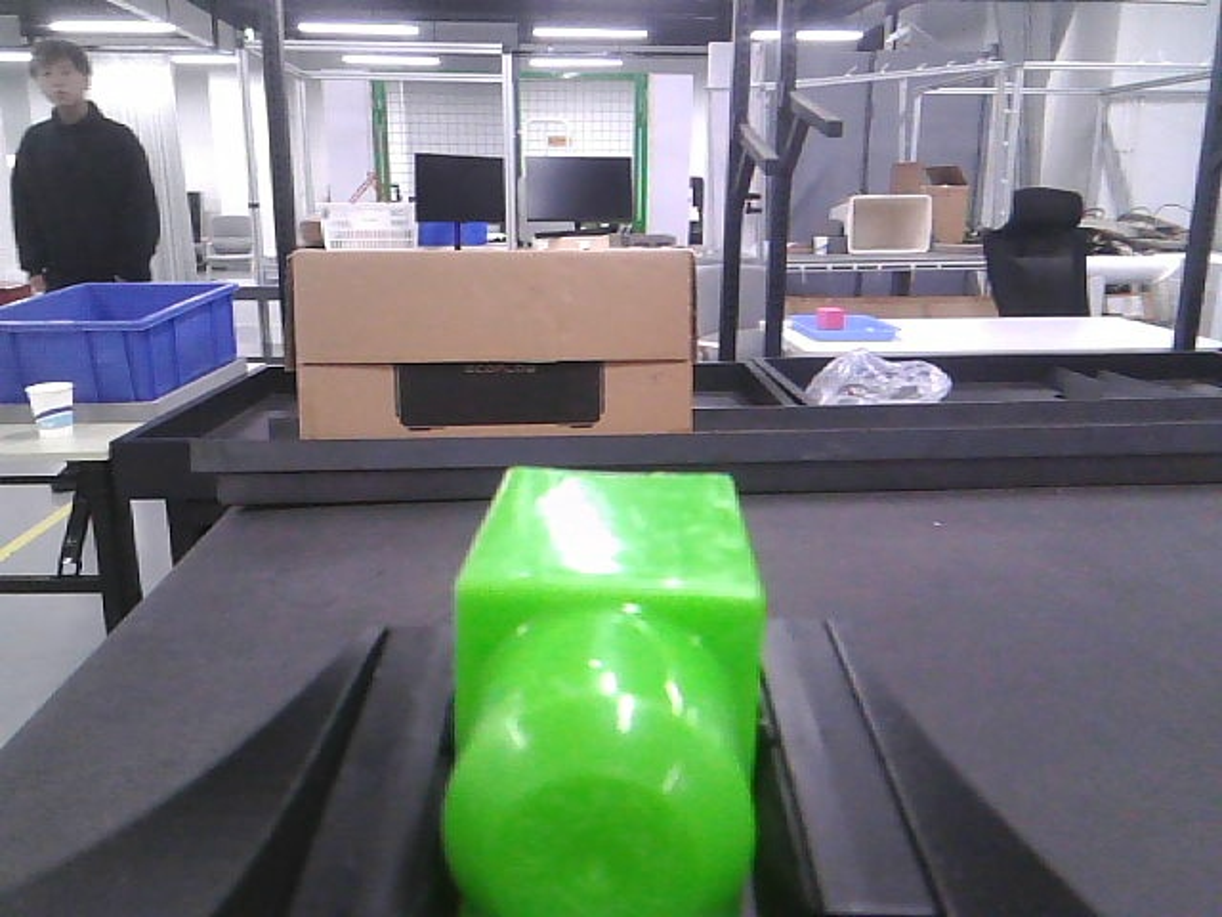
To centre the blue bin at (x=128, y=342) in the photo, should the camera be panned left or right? Left.
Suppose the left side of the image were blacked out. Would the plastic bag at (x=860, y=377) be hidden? No.
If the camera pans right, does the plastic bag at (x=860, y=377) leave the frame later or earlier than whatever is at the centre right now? Later.
